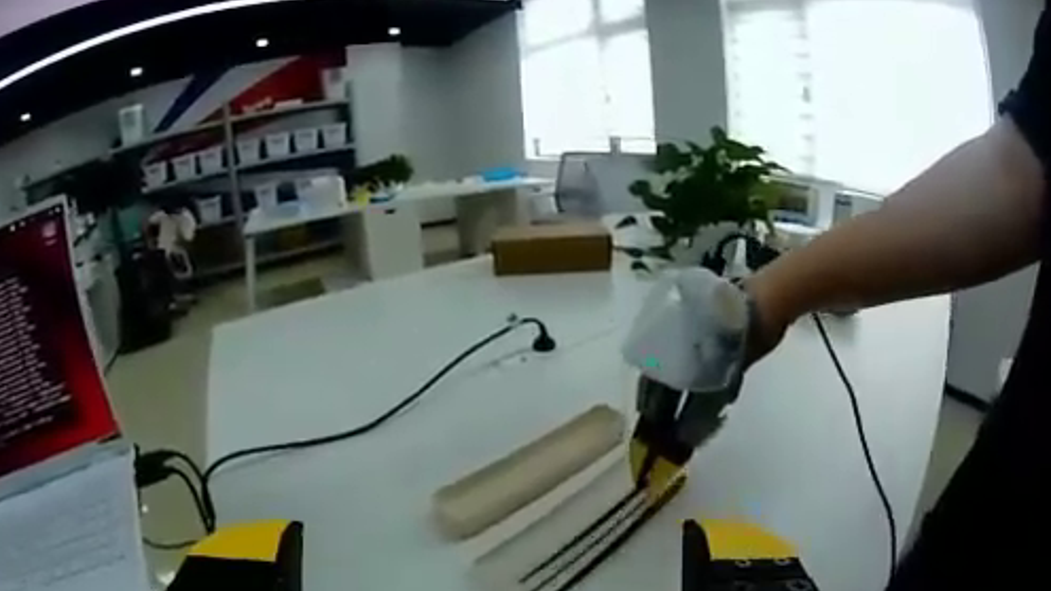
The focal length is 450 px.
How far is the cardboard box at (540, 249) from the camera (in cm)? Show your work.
True span ≈ 29.7 cm
Endpoints: (492, 252), (611, 245)
Span in pixels = √((611 - 492)² + (252 - 245)²) = 119 px
Depth = focal length × true span / span in pixels = 450 × 29.7 / 119 = 112.3 cm
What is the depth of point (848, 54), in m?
1.558
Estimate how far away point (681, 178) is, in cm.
106.3
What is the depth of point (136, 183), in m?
2.693
